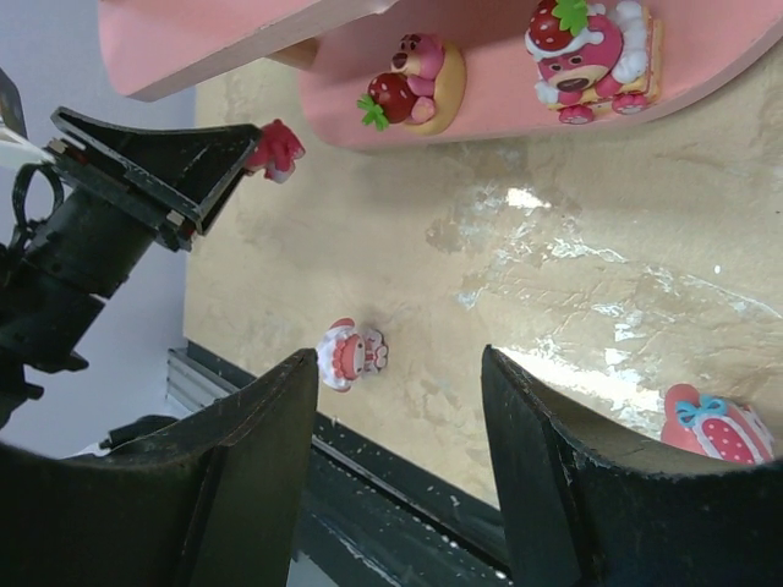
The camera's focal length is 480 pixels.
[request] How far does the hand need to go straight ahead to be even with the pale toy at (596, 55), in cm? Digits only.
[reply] 13
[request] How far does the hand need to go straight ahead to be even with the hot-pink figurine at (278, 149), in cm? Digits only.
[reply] 24
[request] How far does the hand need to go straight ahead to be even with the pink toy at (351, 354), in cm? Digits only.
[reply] 13
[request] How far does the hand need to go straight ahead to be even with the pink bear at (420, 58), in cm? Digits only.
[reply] 22
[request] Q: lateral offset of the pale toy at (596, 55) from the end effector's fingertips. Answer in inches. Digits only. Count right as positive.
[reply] +3
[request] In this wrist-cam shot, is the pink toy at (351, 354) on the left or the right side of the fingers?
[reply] left
